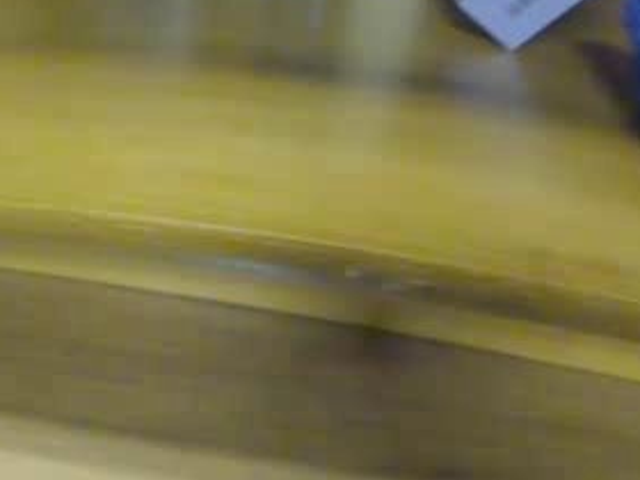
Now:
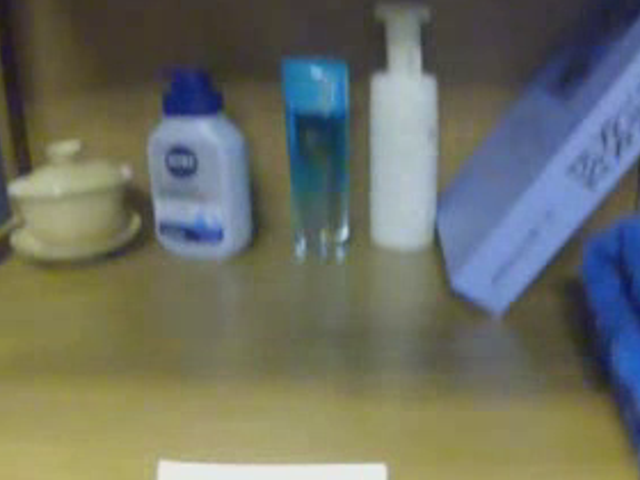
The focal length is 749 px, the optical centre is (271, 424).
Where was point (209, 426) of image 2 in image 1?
[129, 109]
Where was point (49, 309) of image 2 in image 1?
out of view
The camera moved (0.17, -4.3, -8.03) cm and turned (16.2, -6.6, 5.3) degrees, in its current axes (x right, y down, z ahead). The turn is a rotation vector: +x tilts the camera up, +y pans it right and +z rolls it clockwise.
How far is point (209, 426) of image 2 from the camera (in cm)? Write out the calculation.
Match in image 1: (129, 109)
Lens distortion: too large to triangulate
Estimated depth ≈ 30.4 cm
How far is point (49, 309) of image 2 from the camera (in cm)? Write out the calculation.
Match in image 1: out of view, so can't triangulate
Estimated depth ≈ 41.2 cm
